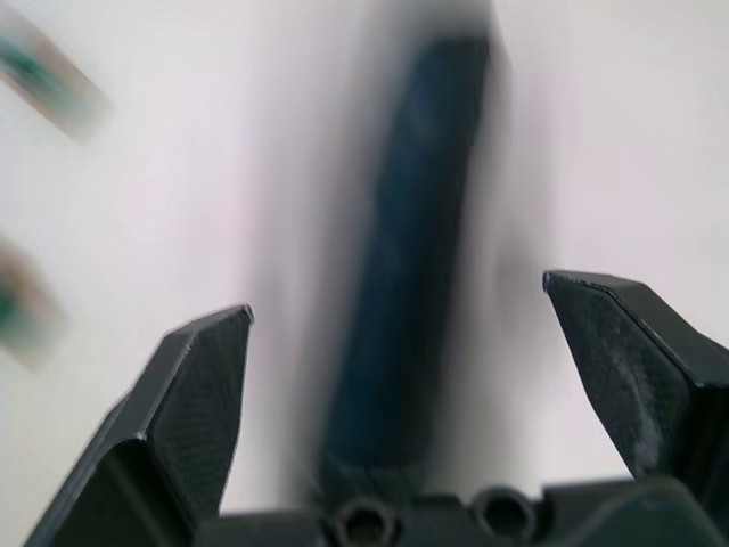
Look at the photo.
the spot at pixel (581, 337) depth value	9cm
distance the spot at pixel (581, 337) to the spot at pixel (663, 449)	3cm
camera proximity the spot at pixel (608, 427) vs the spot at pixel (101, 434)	The spot at pixel (101, 434)
